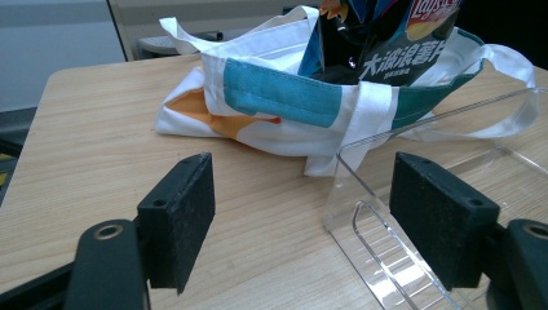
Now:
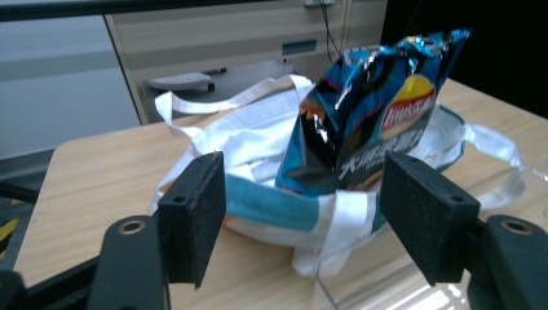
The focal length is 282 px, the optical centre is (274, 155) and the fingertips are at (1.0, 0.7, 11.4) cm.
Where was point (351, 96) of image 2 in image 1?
out of view
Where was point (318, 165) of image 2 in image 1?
[337, 66]
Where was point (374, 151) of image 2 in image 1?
[395, 56]
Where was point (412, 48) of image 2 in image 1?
out of view
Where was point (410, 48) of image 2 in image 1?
out of view
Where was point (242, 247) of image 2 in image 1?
[252, 162]
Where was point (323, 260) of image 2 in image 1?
[344, 146]
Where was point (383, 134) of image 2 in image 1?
[409, 30]
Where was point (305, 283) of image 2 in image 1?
[317, 194]
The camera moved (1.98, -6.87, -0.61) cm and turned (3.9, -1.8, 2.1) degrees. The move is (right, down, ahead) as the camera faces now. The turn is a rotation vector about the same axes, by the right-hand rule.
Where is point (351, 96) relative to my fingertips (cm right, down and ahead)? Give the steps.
Same point in image 1: out of view, so can't triangulate
Depth by eye ~ 20.3 cm
Right of the camera = (x - centre x) * depth / focal length = (351 - 274) * 20.3 / 282 = 5.5 cm
Down from the camera = (y - centre y) * depth / focal length = (96 - 155) * 20.3 / 282 = -4.2 cm
From the fingertips = (right, down, depth) - fingertips = (5.5, -4.2, 20.3) - (1.0, 0.7, 11.4) = (4.5, -4.9, 8.9) cm
Between the fingers? no
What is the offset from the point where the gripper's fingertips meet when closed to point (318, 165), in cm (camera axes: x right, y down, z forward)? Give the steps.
Same point in image 1: (337, 66)
Lens distortion: small
With the camera's turn undone = (337, 66) rotated by (-3.9, 1.8, -2.1) degrees = (342, 84)
Disparity in y = 84 - 165 = -81 px
Pixels from centre = 84 - 155 = -71 px
Depth = (focal length * move down - pixels from centre * move ahead) / disparity = (282 * (-6.87) - (-71) * (-0.61)) / (-81) = (-1937.34 - 43.31) / (-81) = -1980.65 / (-81) = 24.5 cm
Right of the camera = (x - centre x) * depth / focal length = (318 - 274) * 24.5 / 282 = 3.8 cm
Down from the camera = (y - centre y) * depth / focal length = (165 - 155) * 24.5 / 282 = 0.9 cm
From the fingertips = (right, down, depth) - fingertips = (3.8, 0.9, 24.5) - (1.0, 0.7, 11.4) = (2.8, 0.2, 13.1) cm
Between the fingers? no
